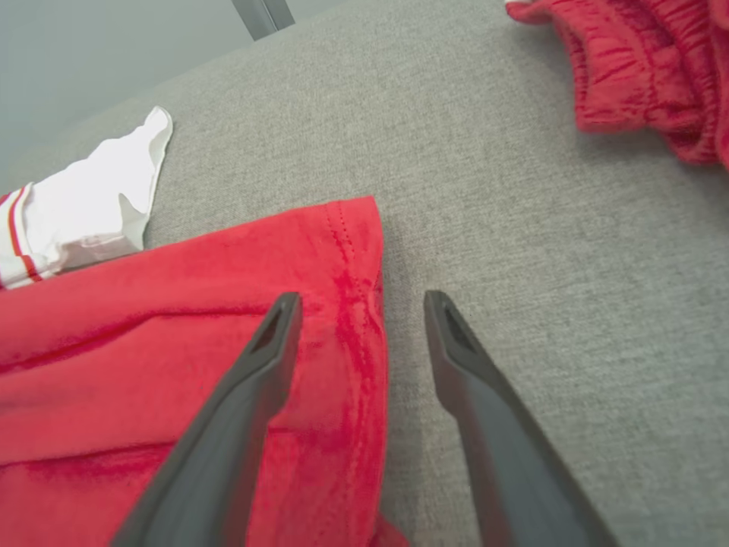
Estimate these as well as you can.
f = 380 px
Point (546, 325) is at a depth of 11.3 cm.
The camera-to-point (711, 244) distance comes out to 11.0 cm.
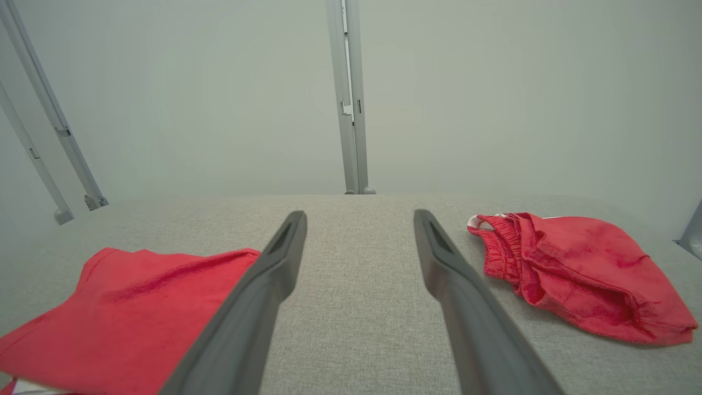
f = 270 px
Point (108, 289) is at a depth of 25.7 cm.
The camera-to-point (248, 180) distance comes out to 90.0 cm.
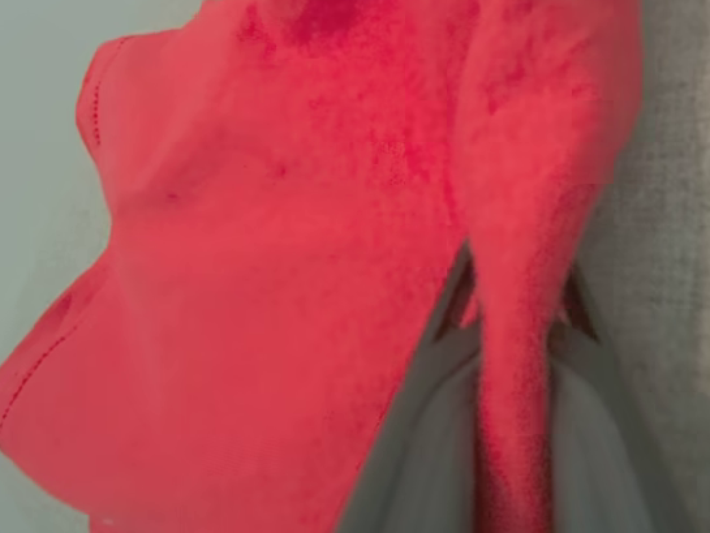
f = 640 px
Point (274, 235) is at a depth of 14.2 cm.
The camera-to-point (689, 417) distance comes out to 9.8 cm.
